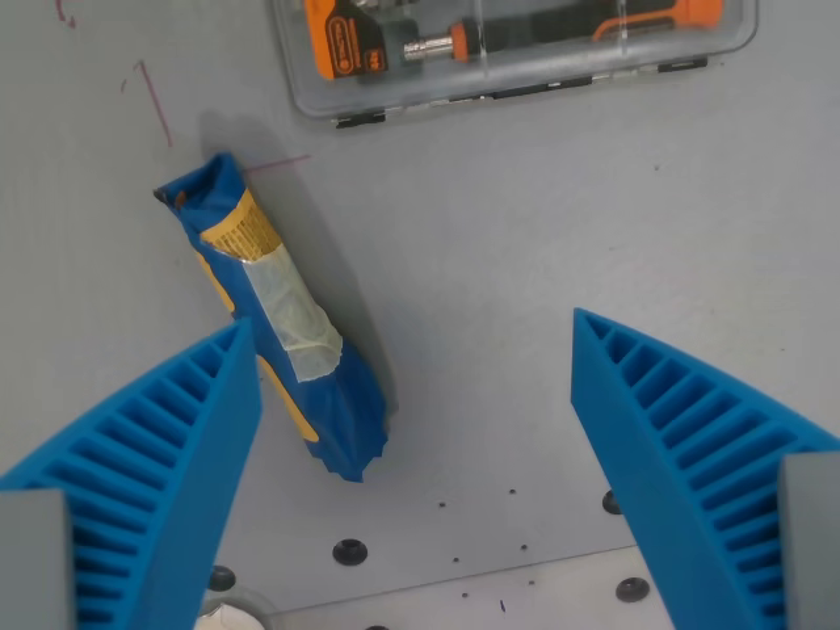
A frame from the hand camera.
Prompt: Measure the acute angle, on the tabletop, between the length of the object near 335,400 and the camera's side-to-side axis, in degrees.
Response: 68°

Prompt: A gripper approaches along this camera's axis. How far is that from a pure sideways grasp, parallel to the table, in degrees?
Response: 67°

